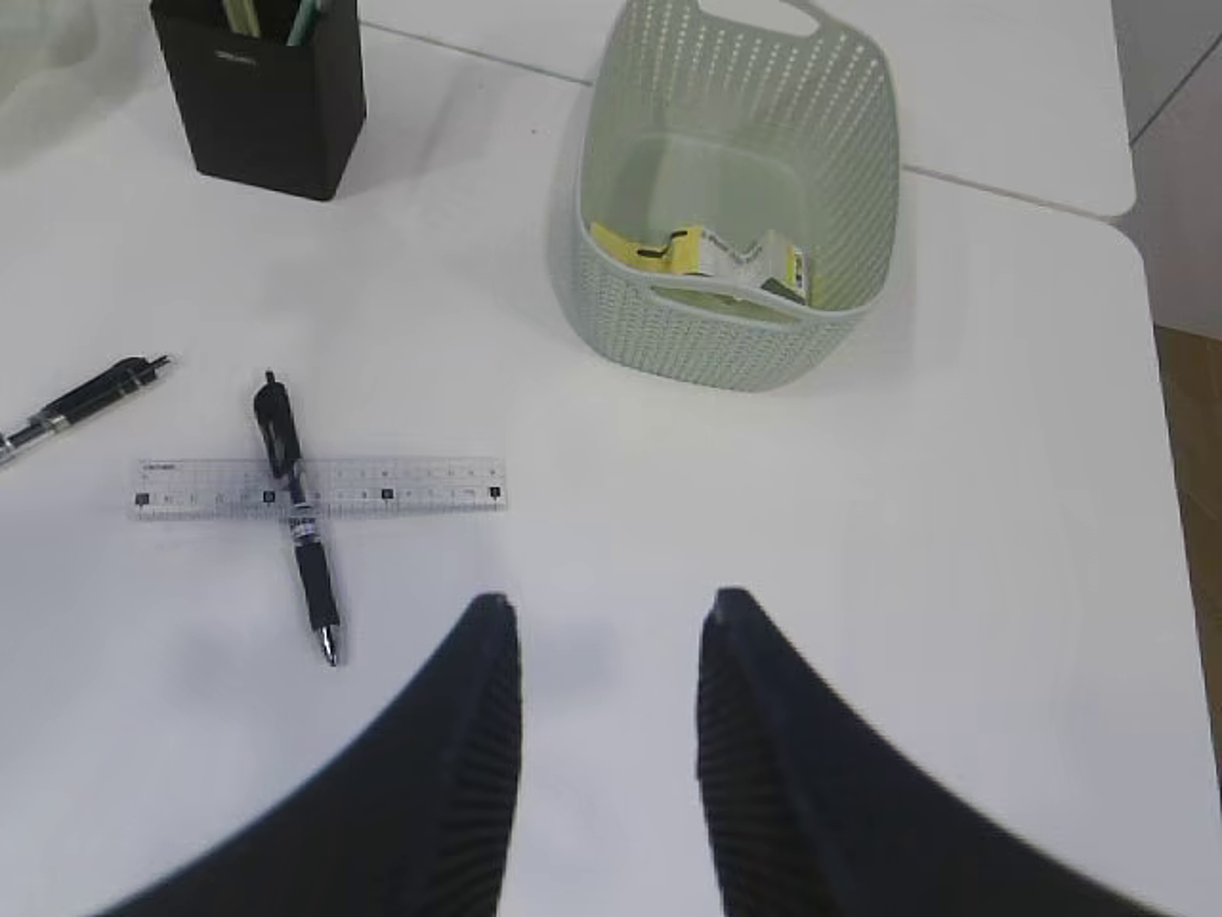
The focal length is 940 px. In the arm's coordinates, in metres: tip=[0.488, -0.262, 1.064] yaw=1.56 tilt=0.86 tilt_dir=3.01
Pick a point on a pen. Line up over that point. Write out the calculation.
Pen: pixel (273, 411)
Where the gripper would land: (492, 775)
Offset right in the image ~ -0.106 m
Offset up in the image ~ 0.159 m
Image right, in the arm's axes = (cos(yaw), sin(yaw)) = (cos(1.56), sin(1.56)) = (0.011, 1.000)
Image up, in the arm's axes = (-sin(yaw), cos(yaw)) = (-1.000, 0.011)
Move = offset right * image right + offset up * image up = -0.106 * (0.011, 1.000) + 0.159 * (-1.000, 0.011) = (-0.160, -0.104) m
Target = tip + move = (0.488, -0.262) + (-0.160, -0.104) = (0.328, -0.366) m
Length of the move = sqrt((-0.160)**2 + (-0.104)**2) = 0.191 m
Lined up to begin with (within 0.02 m)? 0.191 >= 0.02, so no
